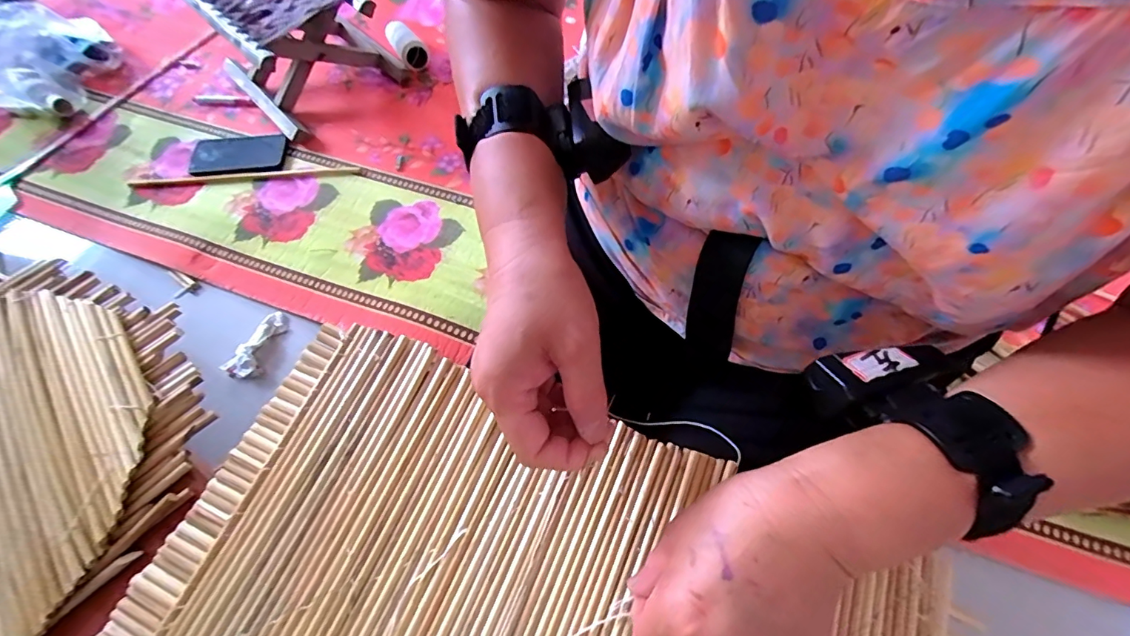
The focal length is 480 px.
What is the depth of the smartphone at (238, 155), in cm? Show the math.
Edges: (189, 159), (286, 152)
Real size parallel to the image plane ≈ 17.2 cm
Size in pixels = √((286 − 189)² + (159 − 152)²) = 97 px
Depth = focal length × real size / size in pixels = 480 × 17.2 / 97 = 85.1 cm
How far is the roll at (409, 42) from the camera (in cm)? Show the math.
Edges: (386, 24), (426, 67)
Real size parallel to the image plane ≈ 11.3 cm
Size in pixels = √((426 − 386)² + (67 − 24)²) = 59 px
Depth = focal length × real size / size in pixels = 480 × 11.3 / 59 = 91.9 cm
